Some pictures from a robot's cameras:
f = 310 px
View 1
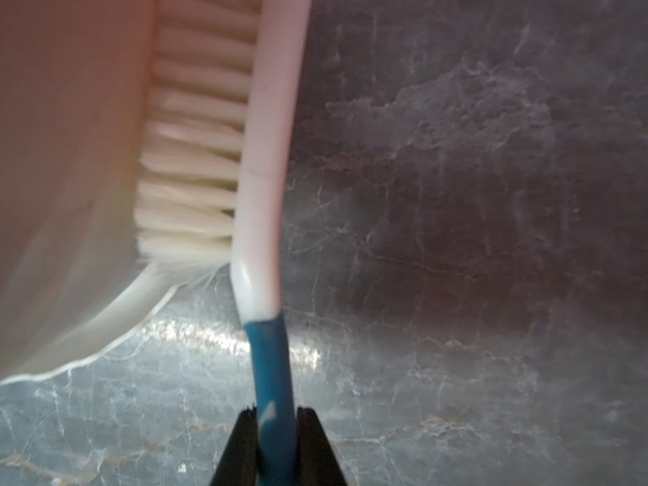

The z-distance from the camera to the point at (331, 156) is 143 millimetres.
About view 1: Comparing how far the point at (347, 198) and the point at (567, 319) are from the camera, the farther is the point at (567, 319).
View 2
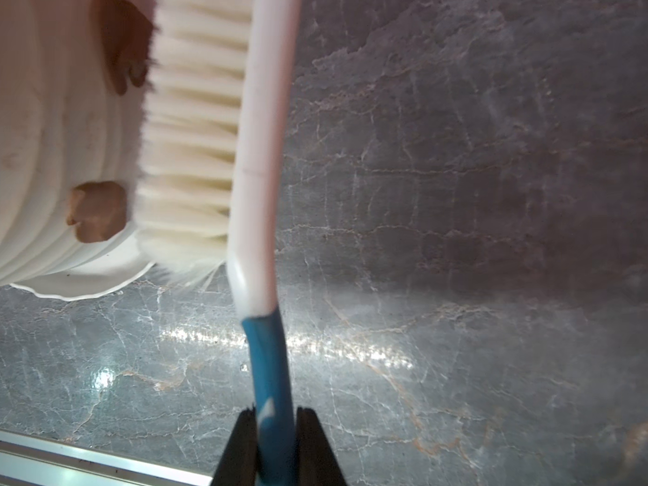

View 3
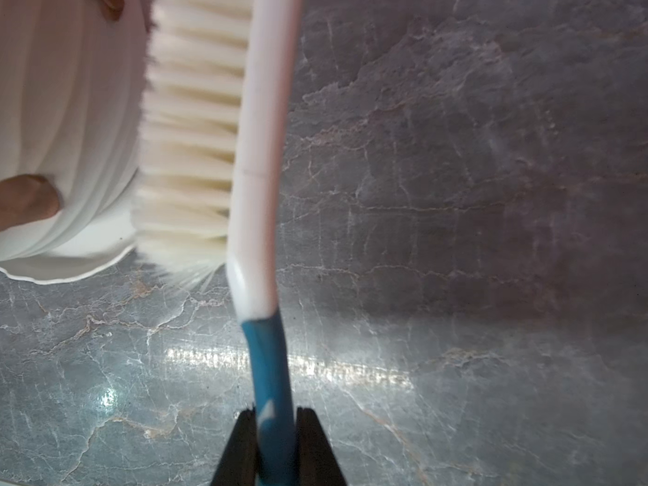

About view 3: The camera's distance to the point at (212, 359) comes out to 187 millimetres.
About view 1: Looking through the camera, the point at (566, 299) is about 167 millimetres away.
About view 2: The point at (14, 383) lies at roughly 213 millimetres from the camera.
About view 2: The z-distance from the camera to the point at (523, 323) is 190 millimetres.
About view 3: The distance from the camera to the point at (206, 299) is 186 millimetres.
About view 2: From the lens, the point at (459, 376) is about 194 millimetres away.
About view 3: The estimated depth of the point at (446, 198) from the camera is 175 millimetres.
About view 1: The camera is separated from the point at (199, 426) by 148 millimetres.
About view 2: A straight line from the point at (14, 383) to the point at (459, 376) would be 329 millimetres long.
